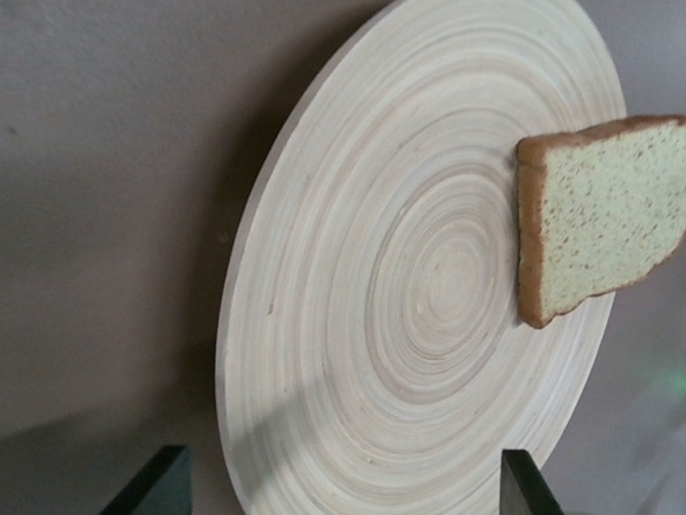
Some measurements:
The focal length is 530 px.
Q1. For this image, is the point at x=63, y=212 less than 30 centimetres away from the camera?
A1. Yes

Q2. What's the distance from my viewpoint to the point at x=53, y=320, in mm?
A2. I'd estimate 166 millimetres.

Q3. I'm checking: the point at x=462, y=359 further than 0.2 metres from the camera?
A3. Yes

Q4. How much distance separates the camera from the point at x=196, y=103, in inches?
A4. Its depth is about 7.1 inches.

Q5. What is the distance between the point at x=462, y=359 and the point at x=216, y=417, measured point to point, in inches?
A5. roughly 5.8 inches

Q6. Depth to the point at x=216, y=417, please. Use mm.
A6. 216 millimetres.

